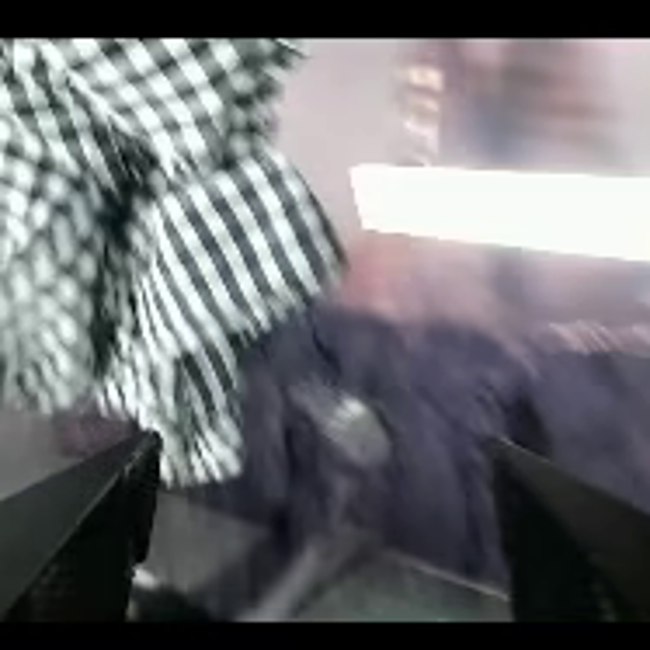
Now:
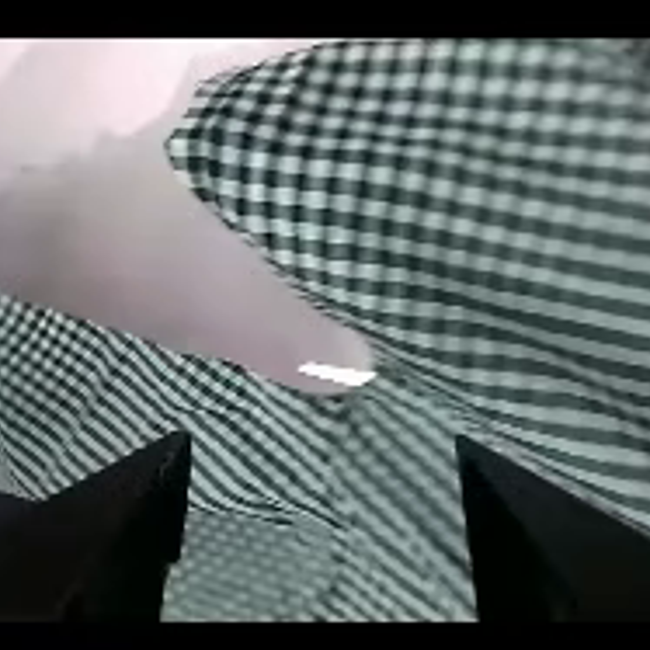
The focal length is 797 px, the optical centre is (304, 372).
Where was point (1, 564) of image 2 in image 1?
on the gripper
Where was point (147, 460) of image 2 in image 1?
on the gripper
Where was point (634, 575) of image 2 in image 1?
on the gripper
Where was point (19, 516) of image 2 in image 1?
on the gripper
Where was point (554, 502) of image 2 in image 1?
on the gripper
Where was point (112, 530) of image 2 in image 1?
on the gripper
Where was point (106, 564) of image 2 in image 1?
on the gripper
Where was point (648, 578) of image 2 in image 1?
on the gripper
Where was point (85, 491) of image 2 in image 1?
on the gripper
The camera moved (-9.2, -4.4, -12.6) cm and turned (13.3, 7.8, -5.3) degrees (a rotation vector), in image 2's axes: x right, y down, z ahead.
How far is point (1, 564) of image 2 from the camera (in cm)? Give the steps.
Same point in image 1: it moves with the camera, so can't triangulate
Estimated depth ≈ 10.4 cm
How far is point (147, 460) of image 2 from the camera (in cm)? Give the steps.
Same point in image 1: it moves with the camera, so can't triangulate
Estimated depth ≈ 14.1 cm
